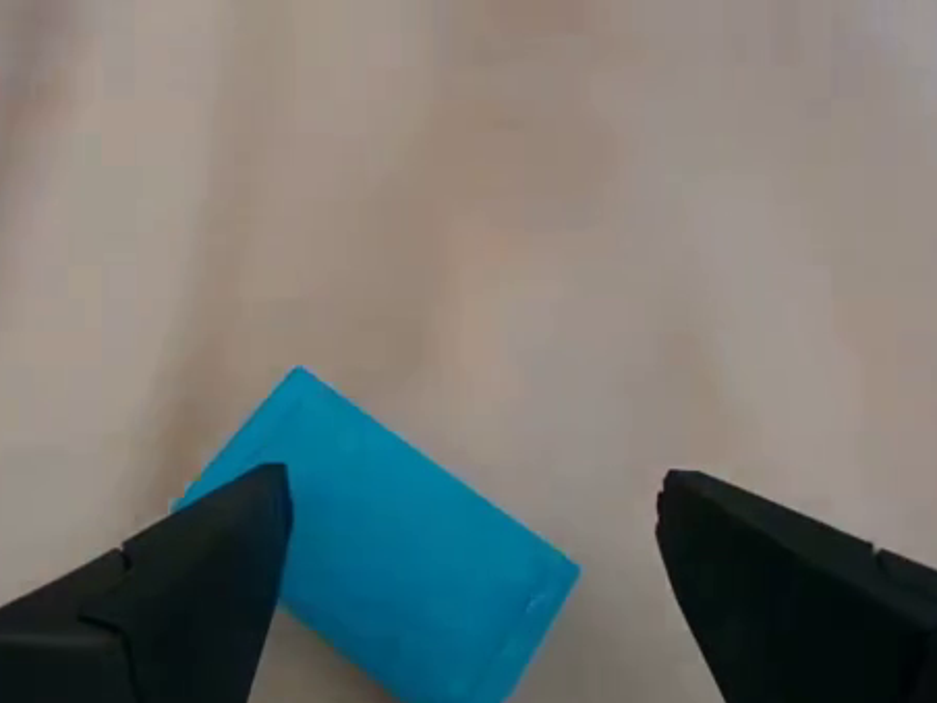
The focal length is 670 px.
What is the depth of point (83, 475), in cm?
10.9
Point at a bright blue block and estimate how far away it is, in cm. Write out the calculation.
Pixel: (426, 581)
Edges: (227, 447), (527, 661)
Apparent size = √((527 − 227)² + (661 − 447)²) = 369 px
Actual size ≈ 5.7 cm
Distance from the camera = focal length × actual size / apparent size = 670 × 5.7 / 369 = 10.3 cm
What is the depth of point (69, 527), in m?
0.11
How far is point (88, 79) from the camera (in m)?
0.14
